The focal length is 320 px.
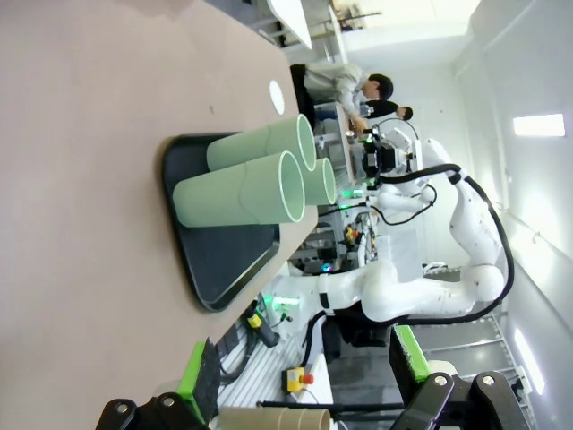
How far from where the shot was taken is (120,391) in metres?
0.28

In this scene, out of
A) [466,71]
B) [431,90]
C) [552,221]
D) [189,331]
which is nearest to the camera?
[189,331]

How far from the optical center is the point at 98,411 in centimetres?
24.7

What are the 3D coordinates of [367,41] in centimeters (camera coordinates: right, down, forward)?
(102.3, -225.4, 361.4)

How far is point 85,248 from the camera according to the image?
0.909 ft

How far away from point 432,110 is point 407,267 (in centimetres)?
344.9

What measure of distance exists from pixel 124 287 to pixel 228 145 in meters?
0.26

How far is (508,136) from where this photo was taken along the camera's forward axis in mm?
3208

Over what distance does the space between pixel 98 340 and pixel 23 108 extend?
234 millimetres

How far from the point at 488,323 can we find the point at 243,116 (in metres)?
4.44

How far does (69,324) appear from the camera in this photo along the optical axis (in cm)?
24.4

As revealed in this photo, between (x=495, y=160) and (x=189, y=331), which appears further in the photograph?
(x=495, y=160)

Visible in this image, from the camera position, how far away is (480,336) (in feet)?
11.54

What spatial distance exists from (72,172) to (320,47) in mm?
3989

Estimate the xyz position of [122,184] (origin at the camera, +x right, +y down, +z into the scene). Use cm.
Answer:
(-18.4, -3.9, 33.3)

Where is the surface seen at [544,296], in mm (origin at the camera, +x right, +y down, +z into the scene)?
(2721, 809, 2593)

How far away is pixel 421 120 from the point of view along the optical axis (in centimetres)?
474.9

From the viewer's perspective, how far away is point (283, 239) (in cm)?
77.3

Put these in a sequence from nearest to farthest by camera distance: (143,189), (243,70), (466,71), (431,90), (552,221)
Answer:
(143,189) → (243,70) → (552,221) → (466,71) → (431,90)

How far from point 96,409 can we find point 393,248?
7.781 feet

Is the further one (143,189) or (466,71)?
(466,71)

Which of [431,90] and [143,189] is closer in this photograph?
[143,189]

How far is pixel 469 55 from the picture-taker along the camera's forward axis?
374.4 cm
